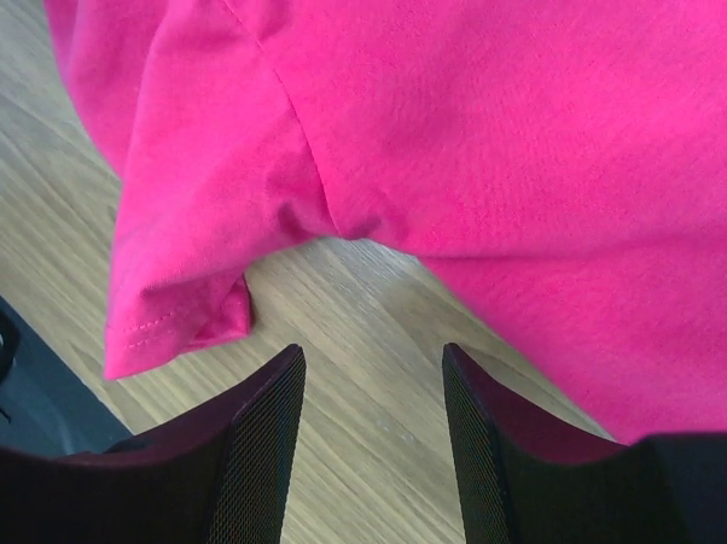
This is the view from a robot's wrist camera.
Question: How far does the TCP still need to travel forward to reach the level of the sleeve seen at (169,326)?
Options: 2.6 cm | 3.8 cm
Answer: 2.6 cm

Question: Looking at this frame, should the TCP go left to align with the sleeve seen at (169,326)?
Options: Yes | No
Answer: Yes

